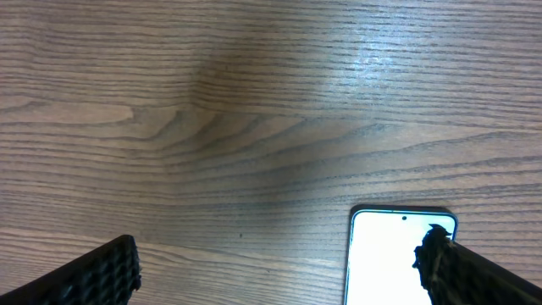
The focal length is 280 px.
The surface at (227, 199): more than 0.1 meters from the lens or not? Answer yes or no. Yes.
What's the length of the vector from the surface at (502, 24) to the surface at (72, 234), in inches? About 14.7 inches.
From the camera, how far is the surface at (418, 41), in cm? About 17.6 centimeters from the camera.
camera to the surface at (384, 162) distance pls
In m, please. Approximately 0.201 meters.
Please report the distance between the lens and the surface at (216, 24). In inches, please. It's 7.4 inches away.
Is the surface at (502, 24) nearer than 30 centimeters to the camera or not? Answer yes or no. Yes.
